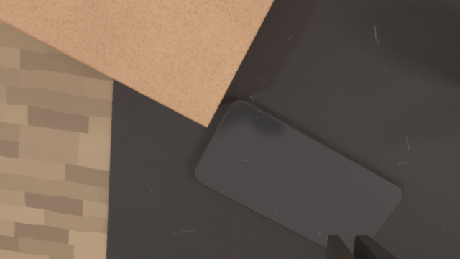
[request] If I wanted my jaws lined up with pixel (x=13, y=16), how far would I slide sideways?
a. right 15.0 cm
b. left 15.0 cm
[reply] b
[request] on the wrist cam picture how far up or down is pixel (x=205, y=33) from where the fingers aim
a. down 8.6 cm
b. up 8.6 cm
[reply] b
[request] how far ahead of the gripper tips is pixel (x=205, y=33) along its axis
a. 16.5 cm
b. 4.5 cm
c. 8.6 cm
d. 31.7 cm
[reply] b
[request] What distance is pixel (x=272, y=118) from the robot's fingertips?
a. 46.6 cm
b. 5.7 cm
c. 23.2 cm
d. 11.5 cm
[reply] d
